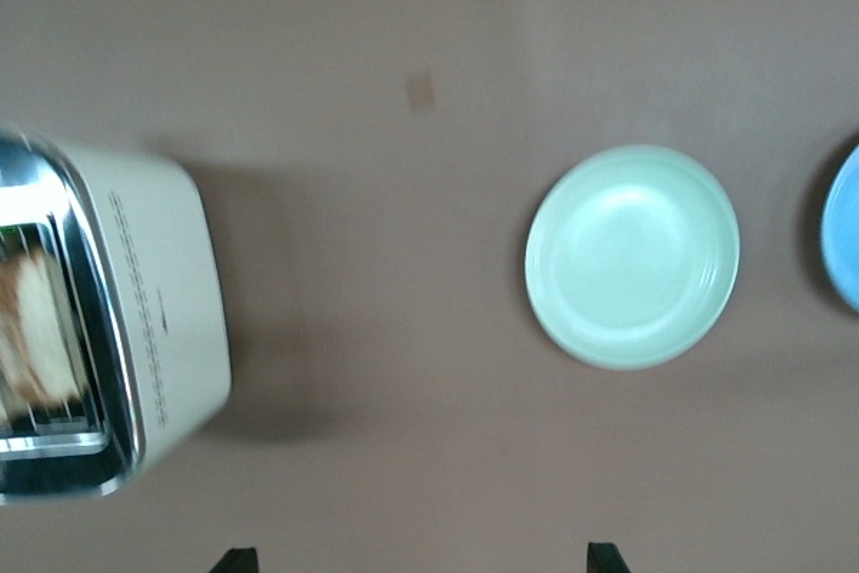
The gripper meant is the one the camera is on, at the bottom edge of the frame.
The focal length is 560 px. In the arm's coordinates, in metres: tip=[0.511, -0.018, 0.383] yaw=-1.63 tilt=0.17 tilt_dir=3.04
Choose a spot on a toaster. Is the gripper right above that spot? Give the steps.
Toaster: at (109, 222)
Spot straight below the gripper: (453, 310)
Error right in the image ≈ -0.224 m
Error up in the image ≈ 0.095 m
Image right, in the arm's axes = (cos(yaw), sin(yaw)) = (cos(-1.63), sin(-1.63)) = (-0.059, -0.998)
Image up, in the arm's axes = (-sin(yaw), cos(yaw)) = (0.998, -0.059)
Move = error right * image right + error up * image up = -0.224 * (-0.059, -0.998) + 0.095 * (0.998, -0.059) = (0.108, 0.218) m
Goal = tip + move = (0.511, -0.018) + (0.108, 0.218) = (0.619, 0.200) m
Length of the move = sqrt(0.108^2 + 0.218^2) = 0.243 m
Lined up (within 0.02 m)? 0.243 >= 0.02, so no
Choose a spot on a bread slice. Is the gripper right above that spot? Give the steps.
Bread slice: at (43, 367)
Spot straight below the gripper: (453, 310)
Error right in the image ≈ -0.274 m
Error up in the image ≈ 0.001 m
Image right, in the arm's axes = (cos(yaw), sin(yaw)) = (cos(-1.63), sin(-1.63)) = (-0.059, -0.998)
Image up, in the arm's axes = (-sin(yaw), cos(yaw)) = (0.998, -0.059)
Move = error right * image right + error up * image up = -0.274 * (-0.059, -0.998) + 0.001 * (0.998, -0.059) = (0.017, 0.273) m
Goal = tip + move = (0.511, -0.018) + (0.017, 0.273) = (0.528, 0.255) m
Length of the move = sqrt(0.017^2 + 0.273^2) = 0.274 m
Lined up (within 0.02 m)? 0.274 >= 0.02, so no
